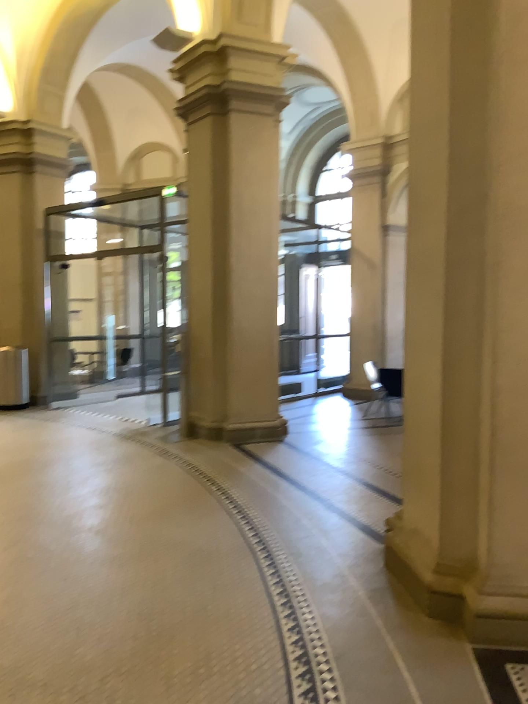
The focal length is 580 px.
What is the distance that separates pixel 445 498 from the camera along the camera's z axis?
9.88 ft

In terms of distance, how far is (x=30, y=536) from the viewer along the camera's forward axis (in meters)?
4.02

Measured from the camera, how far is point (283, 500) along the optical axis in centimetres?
478

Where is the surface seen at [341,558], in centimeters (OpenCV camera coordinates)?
(49, 135, 369)

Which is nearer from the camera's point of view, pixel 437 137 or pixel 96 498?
pixel 437 137

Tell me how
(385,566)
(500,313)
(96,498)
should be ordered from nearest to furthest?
1. (500,313)
2. (385,566)
3. (96,498)

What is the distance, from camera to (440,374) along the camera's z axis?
302 cm

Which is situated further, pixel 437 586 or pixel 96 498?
pixel 96 498

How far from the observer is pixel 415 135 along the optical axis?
3145 mm

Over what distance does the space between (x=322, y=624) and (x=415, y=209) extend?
7.24 ft

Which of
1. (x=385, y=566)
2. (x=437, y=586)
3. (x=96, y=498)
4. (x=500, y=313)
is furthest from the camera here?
(x=96, y=498)

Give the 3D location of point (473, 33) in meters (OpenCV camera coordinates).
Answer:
(1.01, -1.49, 2.80)

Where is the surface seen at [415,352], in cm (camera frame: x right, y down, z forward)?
(85, 4, 325)

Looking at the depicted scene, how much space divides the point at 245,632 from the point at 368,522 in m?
1.71

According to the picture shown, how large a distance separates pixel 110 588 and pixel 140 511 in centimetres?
124

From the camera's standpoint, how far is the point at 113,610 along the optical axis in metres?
3.04

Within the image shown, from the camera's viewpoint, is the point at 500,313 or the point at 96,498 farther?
the point at 96,498

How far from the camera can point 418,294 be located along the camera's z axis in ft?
10.4

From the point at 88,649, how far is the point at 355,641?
1241mm

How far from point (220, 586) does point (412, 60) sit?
3.12 meters

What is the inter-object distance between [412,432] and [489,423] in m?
0.54

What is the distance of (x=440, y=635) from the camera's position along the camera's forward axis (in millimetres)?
2805

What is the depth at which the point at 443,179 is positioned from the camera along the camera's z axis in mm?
2957
